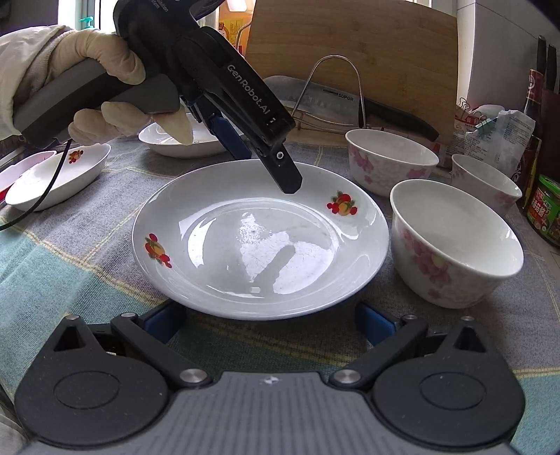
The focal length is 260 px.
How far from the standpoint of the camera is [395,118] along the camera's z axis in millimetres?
320

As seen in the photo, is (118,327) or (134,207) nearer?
(118,327)

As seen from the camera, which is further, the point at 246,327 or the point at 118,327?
the point at 246,327

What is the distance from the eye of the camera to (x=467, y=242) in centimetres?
17.1

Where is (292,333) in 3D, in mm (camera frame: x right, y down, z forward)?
(12, 53, 142)

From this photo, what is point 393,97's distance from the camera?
0.323m

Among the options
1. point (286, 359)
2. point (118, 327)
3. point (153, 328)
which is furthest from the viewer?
point (286, 359)

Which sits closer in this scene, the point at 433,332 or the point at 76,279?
the point at 433,332

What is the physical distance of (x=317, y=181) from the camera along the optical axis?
0.753 ft

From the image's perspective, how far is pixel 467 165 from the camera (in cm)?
27.5

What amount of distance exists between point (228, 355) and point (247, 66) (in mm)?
157

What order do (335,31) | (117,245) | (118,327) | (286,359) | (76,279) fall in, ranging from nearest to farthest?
1. (118,327)
2. (286,359)
3. (76,279)
4. (117,245)
5. (335,31)

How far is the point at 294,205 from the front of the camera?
0.233 m

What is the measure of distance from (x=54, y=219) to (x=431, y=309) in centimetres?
37.1

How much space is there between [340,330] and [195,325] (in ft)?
0.278

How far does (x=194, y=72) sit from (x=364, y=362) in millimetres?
169

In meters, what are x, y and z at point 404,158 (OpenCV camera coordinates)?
(0.169, -0.103, 0.288)

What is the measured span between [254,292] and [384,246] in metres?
0.086

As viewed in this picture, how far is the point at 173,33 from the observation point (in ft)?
0.354

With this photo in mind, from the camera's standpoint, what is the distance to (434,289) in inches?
5.31

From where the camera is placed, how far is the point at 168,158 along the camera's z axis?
0.336m

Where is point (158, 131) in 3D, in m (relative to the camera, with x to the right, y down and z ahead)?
(-0.186, -0.180, 0.378)

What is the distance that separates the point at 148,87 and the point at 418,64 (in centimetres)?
38.9
